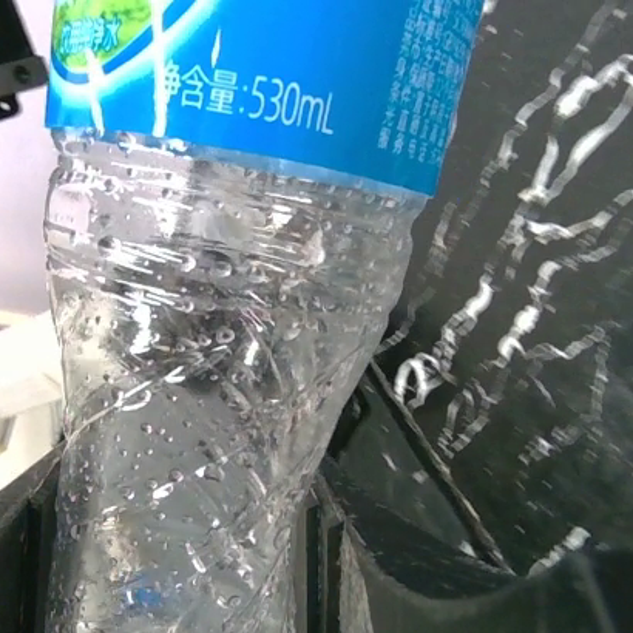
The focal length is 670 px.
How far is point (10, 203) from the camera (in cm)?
73.1
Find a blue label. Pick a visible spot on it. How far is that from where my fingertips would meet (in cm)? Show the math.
Where the fingertips would meet: at (185, 454), depth ≈ 14.9 cm
Blue label: at (315, 84), depth ≈ 8.3 cm
Forward = object depth − fingertip depth = 8.3 − 14.9 = -6.6 cm
Right of the fingertips ≈ 2.0 cm
Down from the fingertips ≈ -5.4 cm
Straight-line distance = √(forward² + right² + down²) = √((-6.6)² + 2.0² + (-5.4)²) = 8.8 cm
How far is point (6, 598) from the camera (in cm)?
8.7
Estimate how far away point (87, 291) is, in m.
0.097
